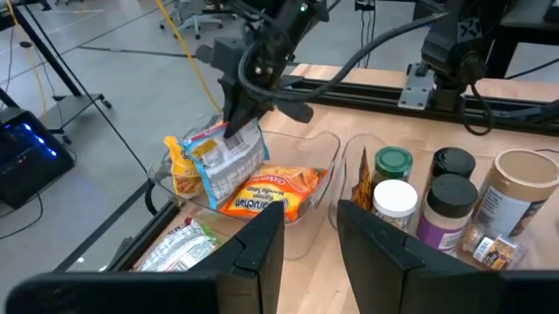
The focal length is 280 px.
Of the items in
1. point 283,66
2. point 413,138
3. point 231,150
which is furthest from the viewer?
point 413,138

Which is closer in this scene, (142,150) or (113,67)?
(142,150)

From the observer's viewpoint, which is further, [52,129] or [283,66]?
[52,129]

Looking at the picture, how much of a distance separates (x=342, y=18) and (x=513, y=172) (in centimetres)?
357.4

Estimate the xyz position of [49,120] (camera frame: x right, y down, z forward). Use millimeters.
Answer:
(-1997, -336, 2404)

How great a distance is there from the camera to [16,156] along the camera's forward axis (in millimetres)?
1837

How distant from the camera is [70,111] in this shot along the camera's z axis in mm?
2481

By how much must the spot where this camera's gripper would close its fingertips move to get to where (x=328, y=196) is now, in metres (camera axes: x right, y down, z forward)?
(0.066, 0.040, 0.346)

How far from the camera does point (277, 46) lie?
0.341 metres

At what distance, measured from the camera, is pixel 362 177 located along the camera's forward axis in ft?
1.078

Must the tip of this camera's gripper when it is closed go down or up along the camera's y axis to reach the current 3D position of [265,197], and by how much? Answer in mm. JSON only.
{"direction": "down", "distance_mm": 35}

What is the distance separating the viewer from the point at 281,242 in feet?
0.290

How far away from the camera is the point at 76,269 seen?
4.747ft

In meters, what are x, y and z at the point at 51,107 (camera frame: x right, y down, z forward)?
(-2.118, -0.481, 2.578)

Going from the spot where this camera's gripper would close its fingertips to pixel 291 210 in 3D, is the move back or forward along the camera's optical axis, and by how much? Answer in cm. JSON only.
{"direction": "forward", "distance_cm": 26.9}

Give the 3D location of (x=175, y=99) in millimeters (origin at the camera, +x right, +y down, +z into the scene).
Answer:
(-980, -552, 2594)

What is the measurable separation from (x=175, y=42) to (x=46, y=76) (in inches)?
57.61

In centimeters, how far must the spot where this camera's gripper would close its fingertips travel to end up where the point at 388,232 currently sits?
3.9

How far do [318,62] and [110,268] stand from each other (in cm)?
261.8

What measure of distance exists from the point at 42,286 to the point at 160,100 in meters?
2.868

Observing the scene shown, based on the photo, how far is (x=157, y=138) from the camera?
2193 millimetres

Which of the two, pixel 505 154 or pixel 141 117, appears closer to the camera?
pixel 505 154

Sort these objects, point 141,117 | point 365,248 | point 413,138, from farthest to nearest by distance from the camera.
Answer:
point 141,117 > point 413,138 > point 365,248

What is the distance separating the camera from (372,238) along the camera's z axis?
72 mm

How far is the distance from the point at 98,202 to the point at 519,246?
6.772 feet

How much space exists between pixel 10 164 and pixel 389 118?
2.342m

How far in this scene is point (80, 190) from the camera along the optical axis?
189.7cm
